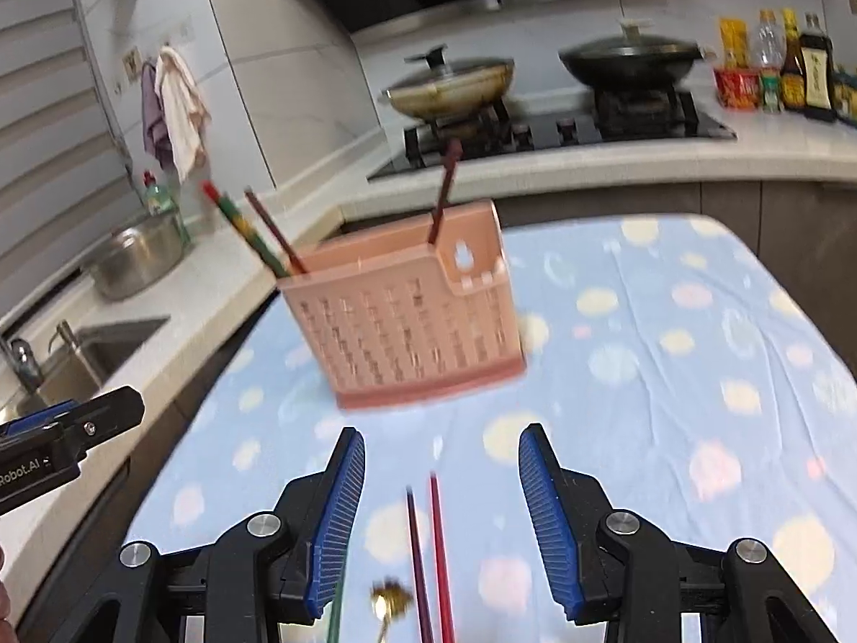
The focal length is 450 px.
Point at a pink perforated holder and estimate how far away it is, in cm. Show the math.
Position in the image: (400, 317)
Endpoints: (304, 337), (510, 286)
Apparent size = sqrt((510 - 304)^2 + (337 - 286)^2) = 212 px
True size: about 17.8 cm
Distance = focal length * true size / apparent size = 450 * 17.8 / 212 = 37.8 cm
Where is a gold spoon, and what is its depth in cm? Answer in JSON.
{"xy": [392, 597], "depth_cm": 24.6}
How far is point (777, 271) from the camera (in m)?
0.67
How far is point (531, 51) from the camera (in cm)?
105.0
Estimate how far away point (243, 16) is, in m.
0.72
